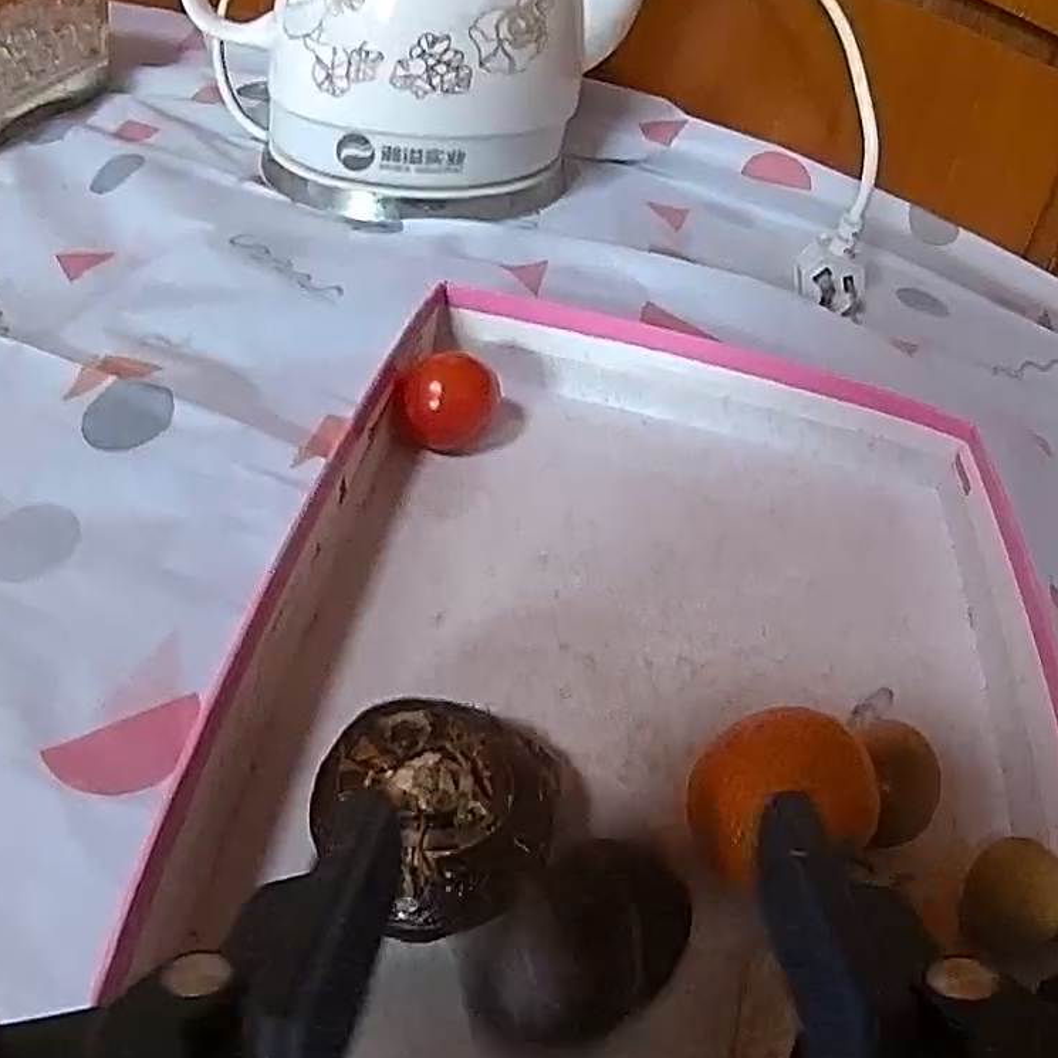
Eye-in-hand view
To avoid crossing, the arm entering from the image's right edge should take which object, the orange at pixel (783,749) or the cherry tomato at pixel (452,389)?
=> the orange
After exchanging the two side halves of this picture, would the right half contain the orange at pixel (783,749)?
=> no
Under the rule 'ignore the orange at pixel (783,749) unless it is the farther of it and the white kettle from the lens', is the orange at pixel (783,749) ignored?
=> yes
